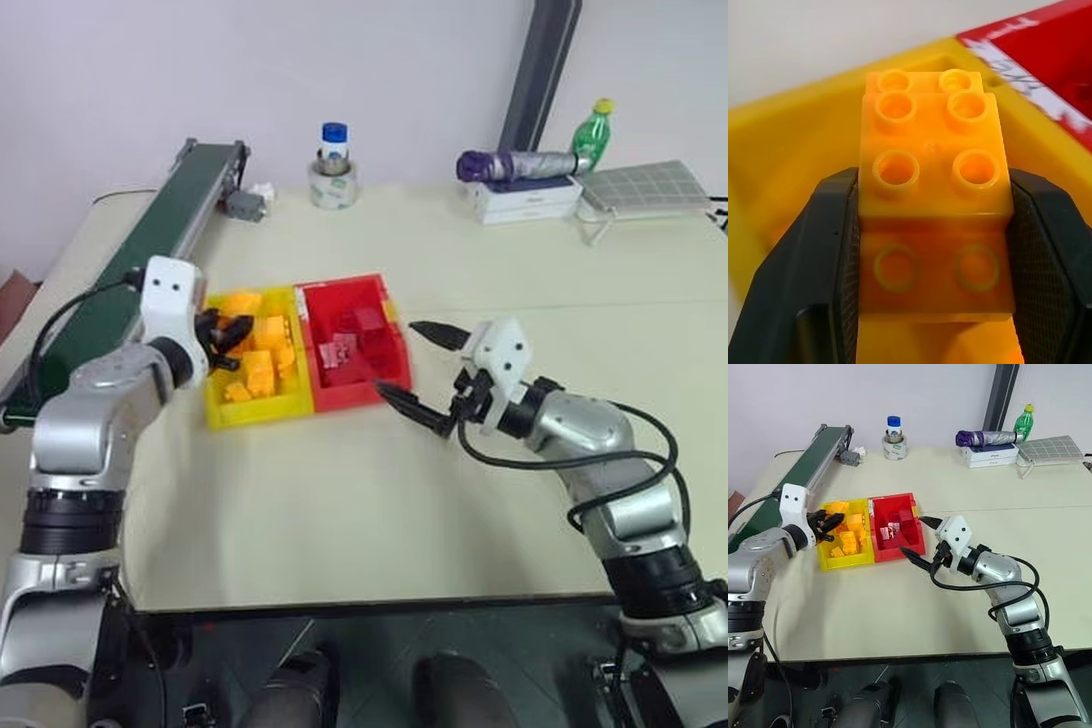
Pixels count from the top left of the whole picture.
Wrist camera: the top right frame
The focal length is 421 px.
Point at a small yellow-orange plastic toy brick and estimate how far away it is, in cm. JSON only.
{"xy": [937, 181], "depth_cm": 9.0}
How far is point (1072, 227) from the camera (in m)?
0.07
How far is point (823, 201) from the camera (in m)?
0.08
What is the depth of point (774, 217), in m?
0.17
